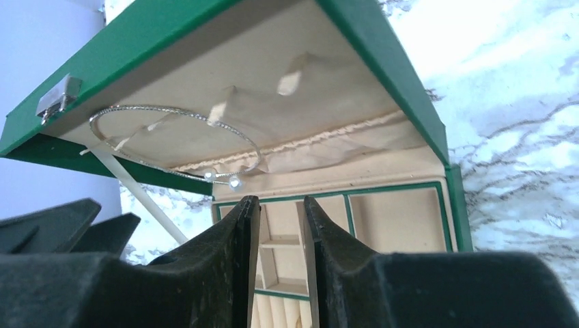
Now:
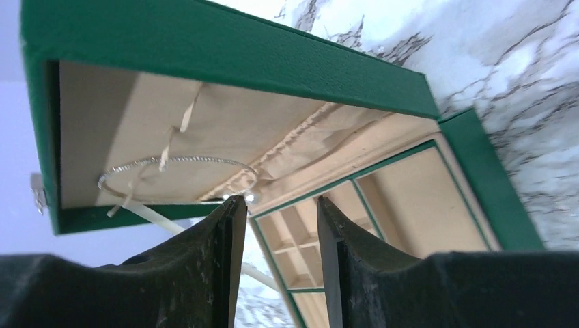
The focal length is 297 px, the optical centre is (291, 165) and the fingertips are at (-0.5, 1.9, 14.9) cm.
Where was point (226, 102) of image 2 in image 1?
[302, 82]
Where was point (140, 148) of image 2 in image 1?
[181, 95]
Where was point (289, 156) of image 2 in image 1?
[300, 155]
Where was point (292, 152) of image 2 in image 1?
[309, 153]
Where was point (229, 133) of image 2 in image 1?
[270, 116]
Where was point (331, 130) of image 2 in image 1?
[360, 144]
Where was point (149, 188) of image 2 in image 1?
[137, 140]
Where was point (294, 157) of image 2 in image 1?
[305, 158]
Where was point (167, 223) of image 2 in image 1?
[132, 183]
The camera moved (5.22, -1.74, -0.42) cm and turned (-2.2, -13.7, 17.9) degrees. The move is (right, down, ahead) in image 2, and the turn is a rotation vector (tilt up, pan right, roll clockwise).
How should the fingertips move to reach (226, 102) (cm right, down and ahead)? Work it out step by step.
Match in image 1: (302, 82)
Lens distortion: small
Without the rotation = (302, 82) rotated by (2.2, 13.7, -17.9) degrees = (345, 57)
Disparity in x = 345 − 226 = 119 px
Pixels from centre = 345 − 291 = 54 px
Depth = (focal length × move right − pixels from centre × move ahead) ÷ disparity = (297 × 5.22 − 54 × (-0.42)) ÷ 119 = (1550.34 − (-22.68)) ÷ 119 = 1573.02 ÷ 119 = 13.2 cm
Right of the camera = (x − centre x) × depth ÷ focal length = (226 − 291) × 13.2 ÷ 297 = -2.9 cm
Down from the camera = (y − centre y) × depth ÷ focal length = (102 − 165) × 13.2 ÷ 297 = -2.8 cm
From the fingertips = (right, down, depth) − fingertips = (-2.9, -2.8, 13.2) − (-0.5, 1.9, 14.9) = (-2.4, -4.7, -1.7) cm
Would closing now pinch that exact spot? no
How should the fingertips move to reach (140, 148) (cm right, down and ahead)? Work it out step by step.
Match in image 1: (181, 95)
Lens distortion: small
Without the rotation = (181, 95) rotated by (2.2, 13.7, -17.9) degrees = (238, 112)
Disparity in x = 238 − 140 = 98 px
Pixels from centre = 238 − 291 = -53 px
Depth = (focal length × move right − pixels from centre × move ahead) ÷ disparity = (297 × 5.22 − (-53) × (-0.42)) ÷ 98 = (1550.34 − 22.26) ÷ 98 = 1528.08 ÷ 98 = 15.6 cm
Right of the camera = (x − centre x) × depth ÷ focal length = (140 − 291) × 15.6 ÷ 297 = -7.9 cm
Down from the camera = (y − centre y) × depth ÷ focal length = (148 − 165) × 15.6 ÷ 297 = -0.9 cm
From the fingertips = (right, down, depth) − fingertips = (-7.9, -0.9, 15.6) − (-0.5, 1.9, 14.9) = (-7.4, -2.8, 0.7) cm
Would closing now pinch that exact spot? no
